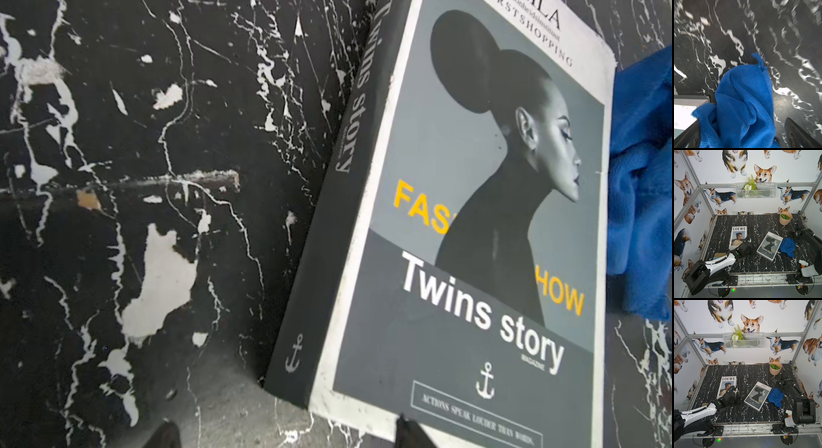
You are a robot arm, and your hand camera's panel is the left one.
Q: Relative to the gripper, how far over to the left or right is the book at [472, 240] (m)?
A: About 0.082 m to the right.
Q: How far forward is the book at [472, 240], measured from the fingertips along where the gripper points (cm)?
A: Around 9.4 cm forward.
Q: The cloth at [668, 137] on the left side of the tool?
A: No.
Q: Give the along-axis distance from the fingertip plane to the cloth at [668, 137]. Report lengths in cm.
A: 23.3 cm in the pointing direction.
